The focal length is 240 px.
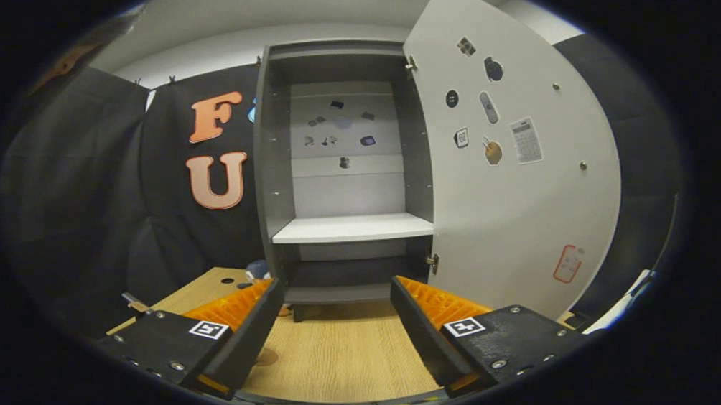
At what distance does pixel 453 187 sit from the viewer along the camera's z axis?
1.323ft

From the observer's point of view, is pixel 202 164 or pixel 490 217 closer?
pixel 490 217

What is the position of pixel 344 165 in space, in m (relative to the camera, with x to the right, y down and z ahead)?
(-0.055, -0.147, 0.790)

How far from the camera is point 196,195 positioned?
875 mm

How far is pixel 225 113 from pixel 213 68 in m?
0.47

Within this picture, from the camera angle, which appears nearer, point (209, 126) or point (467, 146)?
point (467, 146)

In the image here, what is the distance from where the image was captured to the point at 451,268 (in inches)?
16.68

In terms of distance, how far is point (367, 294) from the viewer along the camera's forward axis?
1.896 ft

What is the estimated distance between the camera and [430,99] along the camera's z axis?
17.37 inches

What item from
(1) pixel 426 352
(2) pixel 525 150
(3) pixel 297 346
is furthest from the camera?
(3) pixel 297 346

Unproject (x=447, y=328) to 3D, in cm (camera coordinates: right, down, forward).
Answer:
(3.6, 5.7, 7.4)

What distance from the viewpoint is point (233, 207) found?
92.3 cm

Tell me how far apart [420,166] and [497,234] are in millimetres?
367

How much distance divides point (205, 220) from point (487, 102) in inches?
44.92

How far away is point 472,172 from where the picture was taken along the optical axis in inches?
13.13

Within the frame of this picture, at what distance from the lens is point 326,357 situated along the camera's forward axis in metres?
0.39

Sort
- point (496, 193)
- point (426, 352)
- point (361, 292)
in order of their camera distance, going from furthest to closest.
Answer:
point (361, 292) > point (496, 193) > point (426, 352)

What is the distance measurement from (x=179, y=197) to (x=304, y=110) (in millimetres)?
760

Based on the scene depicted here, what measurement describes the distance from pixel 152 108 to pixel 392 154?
1262 millimetres

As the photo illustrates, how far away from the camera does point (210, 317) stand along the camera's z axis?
79 millimetres

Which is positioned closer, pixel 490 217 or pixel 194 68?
pixel 490 217

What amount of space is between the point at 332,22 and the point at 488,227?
5.560 ft

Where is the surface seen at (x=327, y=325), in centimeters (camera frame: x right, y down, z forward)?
(-7.6, 37.1, 52.1)
